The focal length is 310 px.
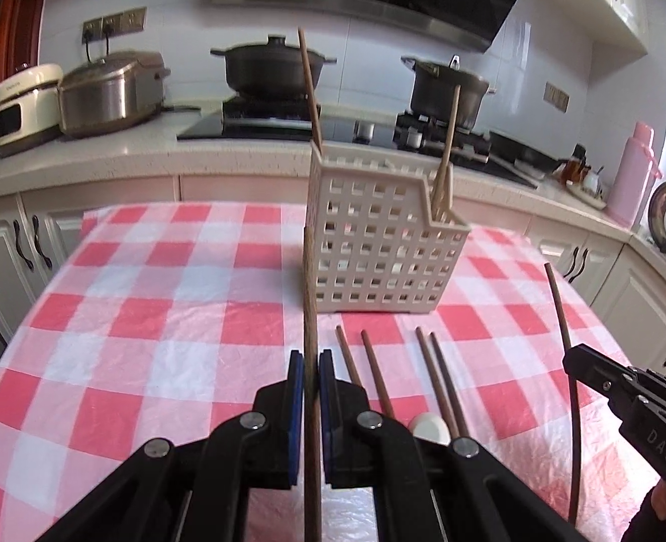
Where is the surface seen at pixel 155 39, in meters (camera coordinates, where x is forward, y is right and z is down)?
(0.671, -0.552, -0.766)

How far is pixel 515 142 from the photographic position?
34.90 inches

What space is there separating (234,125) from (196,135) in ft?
0.406

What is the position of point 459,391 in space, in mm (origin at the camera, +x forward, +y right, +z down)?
(242, 113, 104)

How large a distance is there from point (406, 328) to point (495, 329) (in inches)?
4.63

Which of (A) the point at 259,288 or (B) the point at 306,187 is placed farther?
(B) the point at 306,187

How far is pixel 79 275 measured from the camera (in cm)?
28.4

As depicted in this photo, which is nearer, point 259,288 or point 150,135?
point 259,288

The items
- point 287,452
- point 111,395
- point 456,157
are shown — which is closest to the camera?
point 287,452

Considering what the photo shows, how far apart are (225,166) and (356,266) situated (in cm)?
28.8

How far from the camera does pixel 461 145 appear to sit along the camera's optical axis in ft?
2.326

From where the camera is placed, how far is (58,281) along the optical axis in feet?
0.874

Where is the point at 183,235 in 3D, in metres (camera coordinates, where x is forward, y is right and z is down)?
(0.384, -0.201, -0.049)

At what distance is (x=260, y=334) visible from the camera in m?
0.266

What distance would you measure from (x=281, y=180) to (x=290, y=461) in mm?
457

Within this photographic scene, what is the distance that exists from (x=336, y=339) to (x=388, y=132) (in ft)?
2.116

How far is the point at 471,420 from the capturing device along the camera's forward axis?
218 mm

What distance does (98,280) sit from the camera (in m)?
0.282

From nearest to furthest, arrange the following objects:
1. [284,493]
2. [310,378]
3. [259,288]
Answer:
[310,378] < [284,493] < [259,288]

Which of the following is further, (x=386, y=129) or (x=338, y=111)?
(x=338, y=111)

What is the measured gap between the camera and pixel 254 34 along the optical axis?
2.457 feet

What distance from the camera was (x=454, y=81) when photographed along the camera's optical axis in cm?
61.5

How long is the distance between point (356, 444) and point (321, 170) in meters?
0.187
